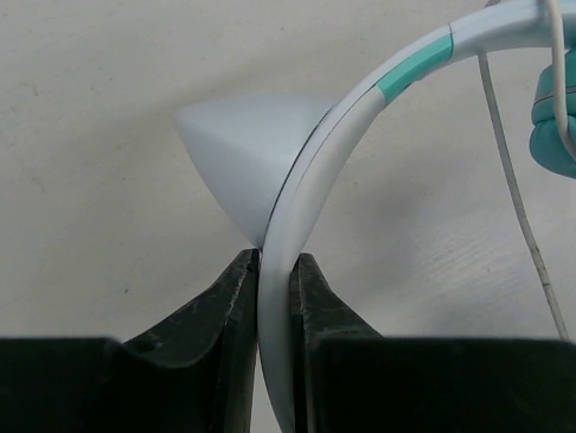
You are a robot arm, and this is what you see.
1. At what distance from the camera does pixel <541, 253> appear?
32.6 cm, roughly.
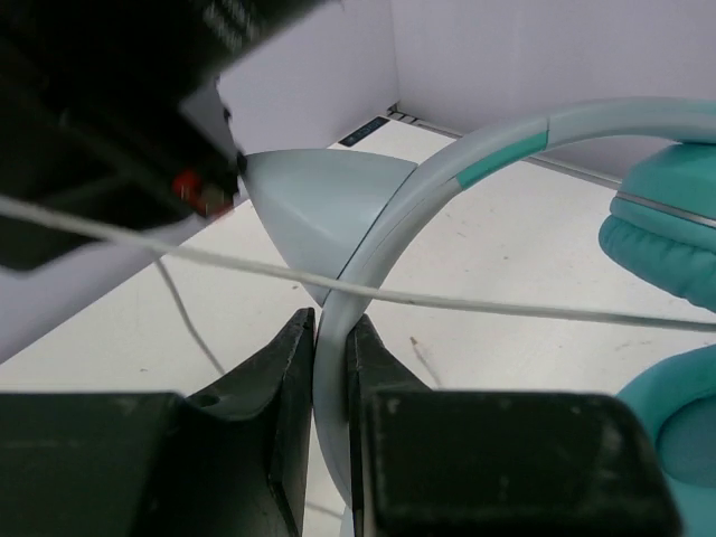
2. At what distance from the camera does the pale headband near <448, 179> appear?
11.5 cm, roughly.
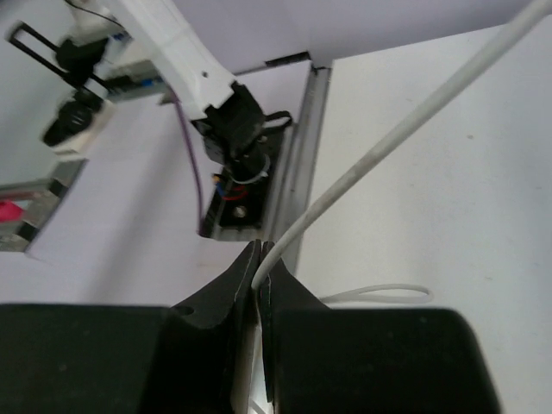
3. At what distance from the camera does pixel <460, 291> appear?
33.4 cm, roughly.
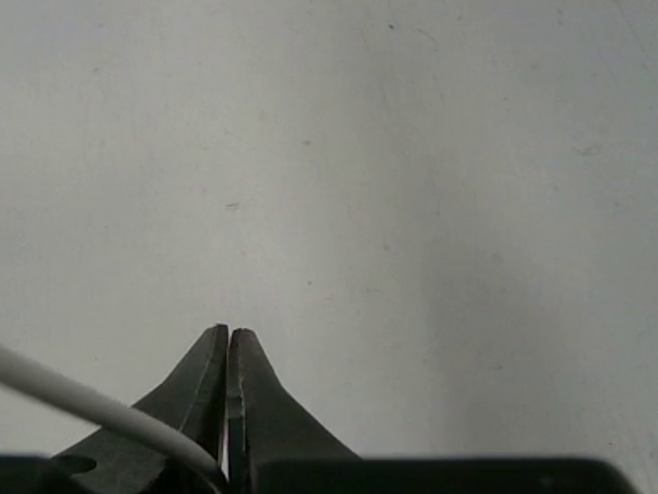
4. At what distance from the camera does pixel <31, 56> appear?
41.1 cm, roughly.
